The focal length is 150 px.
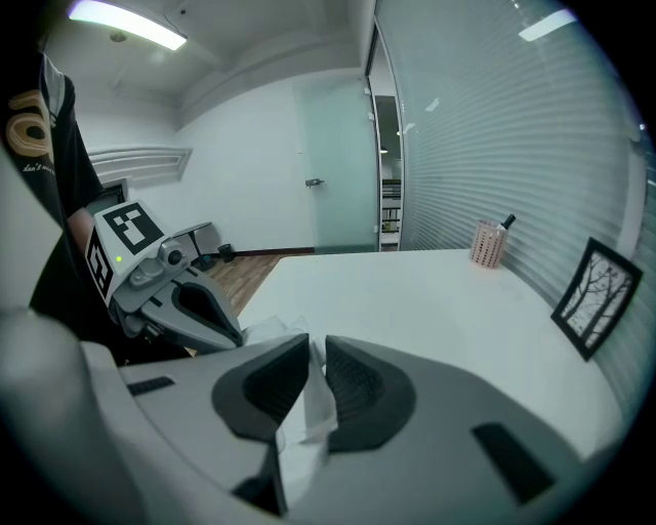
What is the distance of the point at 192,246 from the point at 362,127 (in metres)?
3.458

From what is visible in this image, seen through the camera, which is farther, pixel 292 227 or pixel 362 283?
pixel 292 227

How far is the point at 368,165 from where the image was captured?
5.480ft

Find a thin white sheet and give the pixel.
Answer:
(313, 401)

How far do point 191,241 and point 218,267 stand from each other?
37.10 inches

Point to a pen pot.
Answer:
[489,245]

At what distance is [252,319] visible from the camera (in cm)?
23.9

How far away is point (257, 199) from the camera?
6.744 ft

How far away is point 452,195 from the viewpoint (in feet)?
1.536

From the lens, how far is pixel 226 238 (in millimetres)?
2425

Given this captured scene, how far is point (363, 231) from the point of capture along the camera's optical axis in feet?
6.751

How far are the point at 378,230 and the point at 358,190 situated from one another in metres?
0.601

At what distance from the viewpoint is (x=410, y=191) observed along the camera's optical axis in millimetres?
866

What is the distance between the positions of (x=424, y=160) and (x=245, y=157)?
2202mm

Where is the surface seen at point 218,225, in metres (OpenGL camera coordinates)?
(-1.778, 0.622, -2.329)

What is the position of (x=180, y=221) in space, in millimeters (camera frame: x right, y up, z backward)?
(-2833, 787, -2396)

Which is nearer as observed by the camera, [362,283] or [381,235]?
[362,283]

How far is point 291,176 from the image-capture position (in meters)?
1.860

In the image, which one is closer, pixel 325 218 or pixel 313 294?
pixel 313 294
